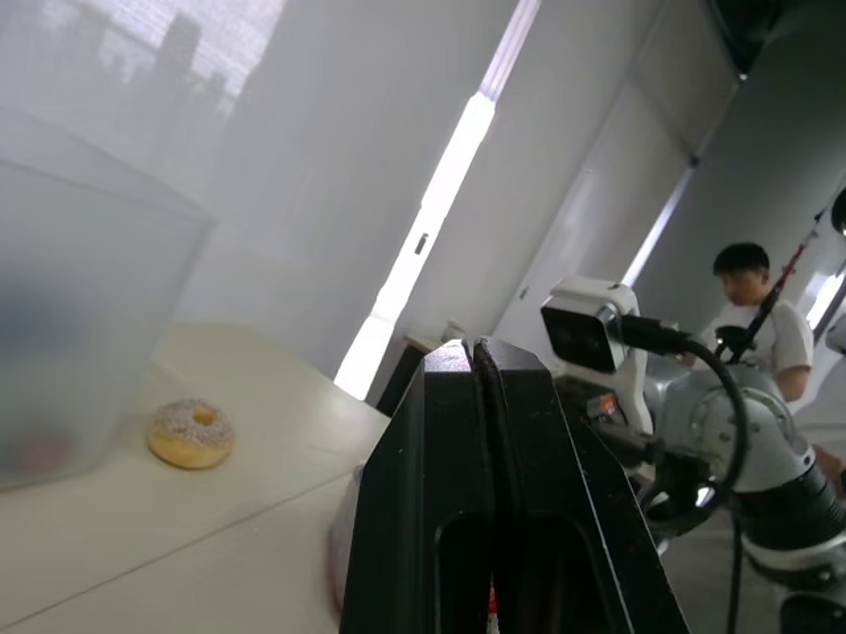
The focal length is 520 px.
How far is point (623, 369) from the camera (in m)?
0.282
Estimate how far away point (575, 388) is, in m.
0.287
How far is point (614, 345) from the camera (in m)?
0.262
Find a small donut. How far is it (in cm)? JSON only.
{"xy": [192, 435], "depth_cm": 46.2}
